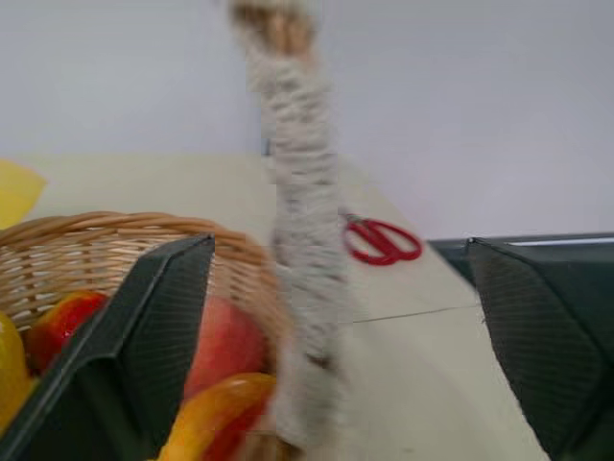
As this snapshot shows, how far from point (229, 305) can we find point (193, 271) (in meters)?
0.138

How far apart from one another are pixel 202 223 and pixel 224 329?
0.068 meters

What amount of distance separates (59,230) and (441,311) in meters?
0.296

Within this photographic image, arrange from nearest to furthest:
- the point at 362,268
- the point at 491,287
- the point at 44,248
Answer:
the point at 491,287 < the point at 44,248 < the point at 362,268

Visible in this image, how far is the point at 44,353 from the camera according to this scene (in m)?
0.200

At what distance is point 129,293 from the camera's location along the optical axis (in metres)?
0.066

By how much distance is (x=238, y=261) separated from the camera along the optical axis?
0.231 metres

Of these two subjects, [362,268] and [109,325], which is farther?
[362,268]

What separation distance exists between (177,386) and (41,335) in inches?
6.81

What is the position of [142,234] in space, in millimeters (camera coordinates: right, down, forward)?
(-100, 3, 236)

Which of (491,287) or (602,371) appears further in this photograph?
(491,287)

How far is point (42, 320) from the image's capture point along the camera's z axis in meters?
0.207

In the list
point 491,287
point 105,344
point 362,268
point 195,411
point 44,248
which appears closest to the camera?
point 105,344

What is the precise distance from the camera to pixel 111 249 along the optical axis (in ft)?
0.775

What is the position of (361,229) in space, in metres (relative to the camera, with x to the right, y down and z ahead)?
(0.068, -0.001, 0.435)

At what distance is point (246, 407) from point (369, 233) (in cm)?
29.5

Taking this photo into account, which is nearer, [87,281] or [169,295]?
[169,295]

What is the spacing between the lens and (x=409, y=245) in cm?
42.6

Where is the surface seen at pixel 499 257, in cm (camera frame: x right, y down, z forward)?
(4.6, 0.6, 8.7)

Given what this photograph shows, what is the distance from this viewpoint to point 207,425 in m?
0.154

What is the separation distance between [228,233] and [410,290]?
20.0cm

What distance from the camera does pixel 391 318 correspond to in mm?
317

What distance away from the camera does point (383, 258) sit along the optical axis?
396 mm
